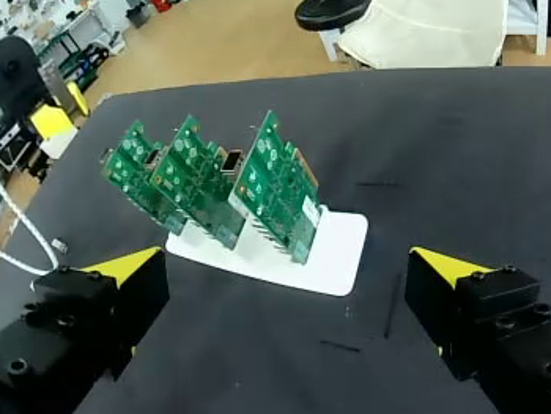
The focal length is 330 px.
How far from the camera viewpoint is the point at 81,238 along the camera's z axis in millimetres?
491

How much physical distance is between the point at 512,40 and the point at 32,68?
1.743 metres

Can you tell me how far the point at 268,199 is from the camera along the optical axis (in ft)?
0.702

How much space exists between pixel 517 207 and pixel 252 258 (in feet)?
0.824

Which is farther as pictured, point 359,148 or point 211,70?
point 211,70

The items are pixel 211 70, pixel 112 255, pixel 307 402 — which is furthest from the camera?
pixel 211 70

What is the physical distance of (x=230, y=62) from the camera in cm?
215.0

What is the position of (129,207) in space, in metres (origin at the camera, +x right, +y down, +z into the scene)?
(-0.221, 0.008, 0.476)

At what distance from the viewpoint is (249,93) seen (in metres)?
0.498

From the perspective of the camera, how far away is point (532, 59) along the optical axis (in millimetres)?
1035

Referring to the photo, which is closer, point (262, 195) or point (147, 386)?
point (262, 195)

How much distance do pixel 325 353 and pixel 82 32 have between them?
4.714m

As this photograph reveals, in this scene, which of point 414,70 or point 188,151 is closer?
point 188,151

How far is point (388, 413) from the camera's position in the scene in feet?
0.673

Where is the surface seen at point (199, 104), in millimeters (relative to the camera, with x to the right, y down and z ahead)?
(-135, -173, 548)

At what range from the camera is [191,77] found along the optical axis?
7.432ft

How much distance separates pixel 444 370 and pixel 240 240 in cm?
23.1

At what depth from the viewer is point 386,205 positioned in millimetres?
300

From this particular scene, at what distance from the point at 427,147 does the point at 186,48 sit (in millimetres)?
2851

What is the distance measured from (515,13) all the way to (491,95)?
50.03 inches

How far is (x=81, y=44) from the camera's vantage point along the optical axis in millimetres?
3444

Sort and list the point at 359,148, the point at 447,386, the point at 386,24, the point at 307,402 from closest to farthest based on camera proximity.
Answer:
1. the point at 447,386
2. the point at 307,402
3. the point at 359,148
4. the point at 386,24

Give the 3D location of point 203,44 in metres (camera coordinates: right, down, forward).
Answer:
(-0.631, -1.343, 2.528)
